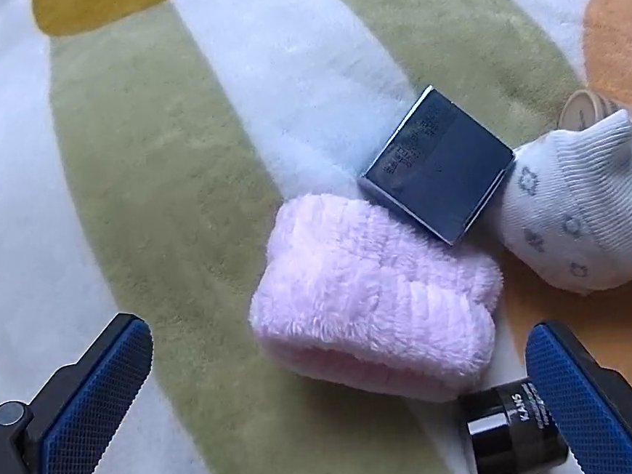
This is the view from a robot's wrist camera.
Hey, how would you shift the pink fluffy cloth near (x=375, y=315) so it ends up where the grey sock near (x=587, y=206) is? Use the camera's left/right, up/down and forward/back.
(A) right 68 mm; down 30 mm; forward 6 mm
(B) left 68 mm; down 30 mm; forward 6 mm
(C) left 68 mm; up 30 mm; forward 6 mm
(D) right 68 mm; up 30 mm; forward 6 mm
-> D
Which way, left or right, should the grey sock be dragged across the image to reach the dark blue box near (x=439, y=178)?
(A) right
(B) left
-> B
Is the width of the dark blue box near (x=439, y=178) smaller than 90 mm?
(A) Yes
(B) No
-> A
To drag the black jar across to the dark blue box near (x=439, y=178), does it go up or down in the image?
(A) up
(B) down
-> A
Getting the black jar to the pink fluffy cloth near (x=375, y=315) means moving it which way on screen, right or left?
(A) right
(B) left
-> B
